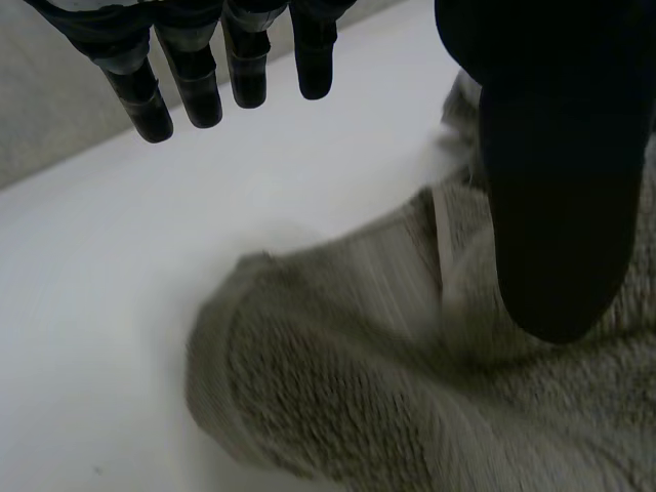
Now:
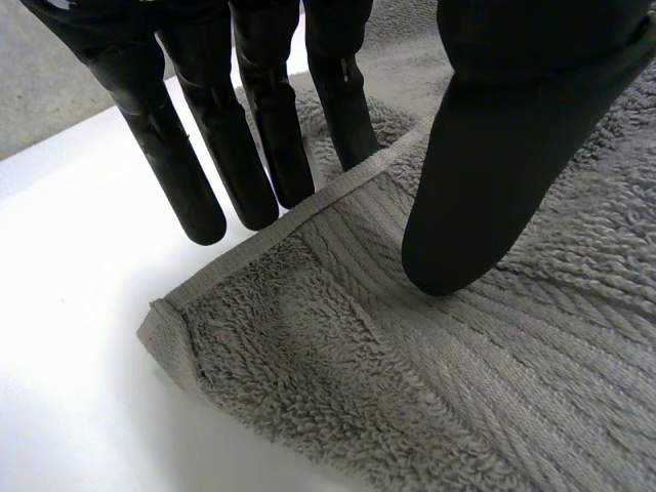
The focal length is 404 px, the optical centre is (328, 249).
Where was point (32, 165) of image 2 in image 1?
[37, 190]
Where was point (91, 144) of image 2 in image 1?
[87, 174]
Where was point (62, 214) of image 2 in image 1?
[50, 237]
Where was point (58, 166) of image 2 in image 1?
[57, 193]
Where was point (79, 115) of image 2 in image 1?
[82, 146]
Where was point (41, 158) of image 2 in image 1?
[45, 184]
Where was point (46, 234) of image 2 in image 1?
[35, 253]
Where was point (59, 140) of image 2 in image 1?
[63, 169]
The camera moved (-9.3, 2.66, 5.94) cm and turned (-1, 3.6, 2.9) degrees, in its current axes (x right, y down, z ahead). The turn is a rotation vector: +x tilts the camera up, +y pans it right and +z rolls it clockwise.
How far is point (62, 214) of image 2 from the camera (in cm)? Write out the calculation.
Match in image 1: (50, 237)
Lens distortion: small
Without the rotation = (50, 237) rotated by (1, -3.6, -2.9) degrees = (10, 245)
Shift in x = 10 − 62 = -52 px
Pixels from centre = 10 − 328 = -318 px
Depth = (focal length × move right − pixels from centre × move ahead) ÷ shift = (404 × (-9.3) − (-318) × 5.94) ÷ (-52) = (-3757.2 − (-1888.92)) ÷ (-52) = -1868.28 ÷ (-52) = 35.9 cm
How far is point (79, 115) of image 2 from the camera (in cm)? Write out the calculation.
Match in image 1: (82, 146)
Lens distortion: small
Without the rotation = (82, 146) rotated by (1, -3.6, -2.9) degrees = (39, 148)
Shift in x = 39 − 79 = -40 px
Pixels from centre = 39 − 328 = -289 px
Depth = (focal length × move right − pixels from centre × move ahead) ÷ shift = (404 × (-9.3) − (-289) × 5.94) ÷ (-40) = (-3757.2 − (-1716.66)) ÷ (-40) = -2040.54 ÷ (-40) = 51.0 cm
